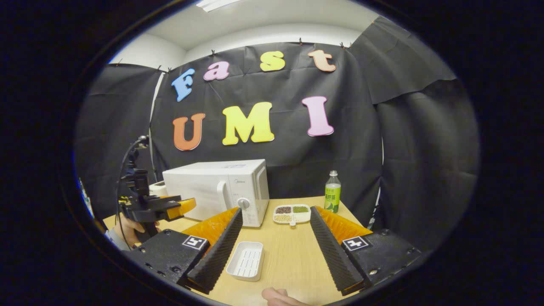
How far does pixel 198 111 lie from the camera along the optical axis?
831mm

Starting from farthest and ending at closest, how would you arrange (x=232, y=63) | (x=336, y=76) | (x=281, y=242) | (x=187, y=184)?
(x=232, y=63)
(x=336, y=76)
(x=187, y=184)
(x=281, y=242)

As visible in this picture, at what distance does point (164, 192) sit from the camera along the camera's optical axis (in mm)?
440

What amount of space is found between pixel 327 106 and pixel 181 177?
0.845 meters

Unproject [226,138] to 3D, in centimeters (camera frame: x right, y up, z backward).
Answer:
(-30.6, 12.4, -83.5)

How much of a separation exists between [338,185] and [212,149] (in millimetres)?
774

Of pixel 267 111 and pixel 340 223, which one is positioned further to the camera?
pixel 267 111

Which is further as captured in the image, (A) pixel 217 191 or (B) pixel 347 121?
(B) pixel 347 121

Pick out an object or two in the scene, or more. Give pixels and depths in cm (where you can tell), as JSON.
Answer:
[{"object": "wooden table", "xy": [293, 259]}, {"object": "white tray", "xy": [245, 260]}, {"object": "white microwave oven", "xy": [217, 188], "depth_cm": 38.7}, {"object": "green bottle", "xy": [332, 193], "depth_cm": 45.1}, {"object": "divided dish", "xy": [292, 213], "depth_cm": 52.2}]

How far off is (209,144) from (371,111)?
1096mm

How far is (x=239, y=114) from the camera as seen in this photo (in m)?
0.826

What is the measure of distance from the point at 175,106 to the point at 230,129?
0.558m

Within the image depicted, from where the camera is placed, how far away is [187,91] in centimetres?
80.6

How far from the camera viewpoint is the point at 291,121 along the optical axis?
30.13 inches

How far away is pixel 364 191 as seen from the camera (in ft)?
2.331

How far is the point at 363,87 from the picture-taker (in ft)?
2.171

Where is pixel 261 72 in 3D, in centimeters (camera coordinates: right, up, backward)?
(-9.0, 67.7, -79.8)

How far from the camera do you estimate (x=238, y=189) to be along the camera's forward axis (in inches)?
16.19
